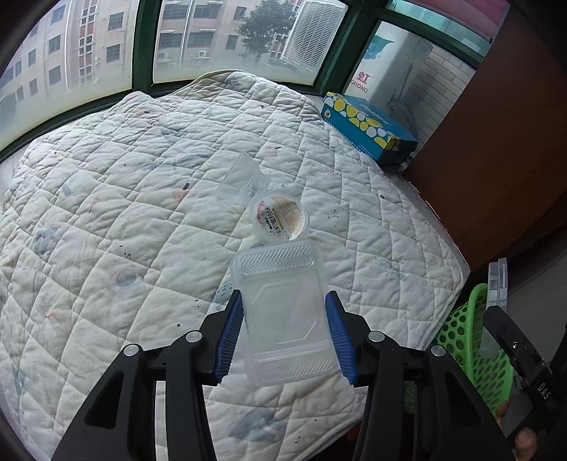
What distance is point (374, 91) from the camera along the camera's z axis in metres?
0.74

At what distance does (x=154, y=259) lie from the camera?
0.656ft

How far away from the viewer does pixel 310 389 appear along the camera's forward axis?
17.1cm

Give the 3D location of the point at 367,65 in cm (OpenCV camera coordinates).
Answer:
(37.9, -78.9, 68.8)

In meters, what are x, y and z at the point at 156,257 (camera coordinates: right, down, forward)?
(-0.133, 0.017, 0.202)

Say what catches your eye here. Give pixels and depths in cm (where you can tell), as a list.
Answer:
- clear cup (245, 177)
- quilt (141, 231): 21.1 cm
- tray (283, 315): 13.2 cm
- blue box (368, 128): 40.8 cm
- small round cup (279, 220): 23.8 cm

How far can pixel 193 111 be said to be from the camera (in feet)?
1.23

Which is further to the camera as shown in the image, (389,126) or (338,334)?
(389,126)

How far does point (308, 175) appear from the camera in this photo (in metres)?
0.34

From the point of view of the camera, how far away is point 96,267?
0.17m

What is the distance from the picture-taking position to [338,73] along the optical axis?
594 millimetres

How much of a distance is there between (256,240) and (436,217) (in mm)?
432

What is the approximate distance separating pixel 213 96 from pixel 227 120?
130 mm

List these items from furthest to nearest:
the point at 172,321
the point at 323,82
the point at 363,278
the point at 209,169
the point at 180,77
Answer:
1. the point at 323,82
2. the point at 180,77
3. the point at 209,169
4. the point at 363,278
5. the point at 172,321

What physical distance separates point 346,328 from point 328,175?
0.32 meters

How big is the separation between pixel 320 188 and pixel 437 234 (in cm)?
28.0

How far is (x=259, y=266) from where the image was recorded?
14.0 centimetres

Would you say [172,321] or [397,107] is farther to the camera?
[397,107]
